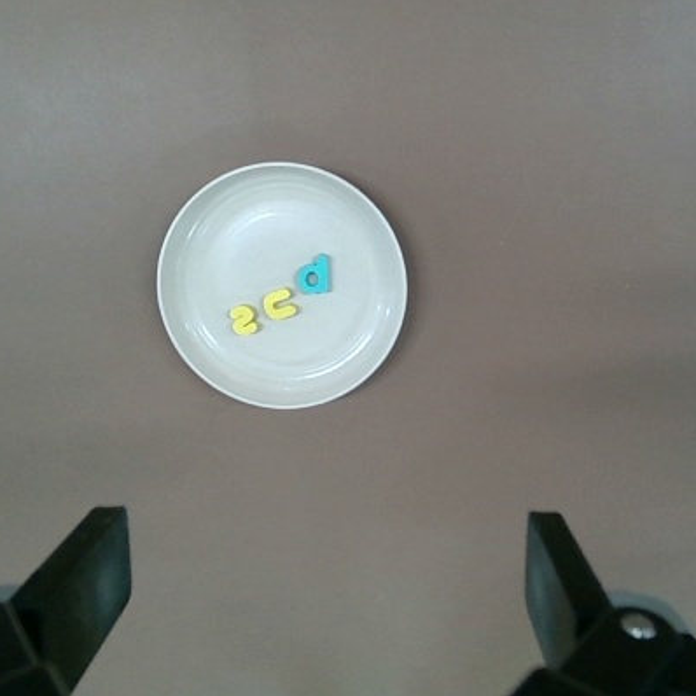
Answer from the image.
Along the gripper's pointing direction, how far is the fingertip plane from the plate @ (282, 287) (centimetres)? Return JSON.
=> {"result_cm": 39.5}
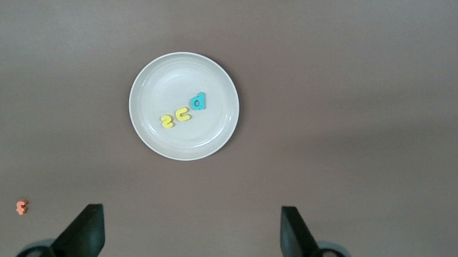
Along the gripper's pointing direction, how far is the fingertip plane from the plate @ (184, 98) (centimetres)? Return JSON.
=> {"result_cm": 39.8}
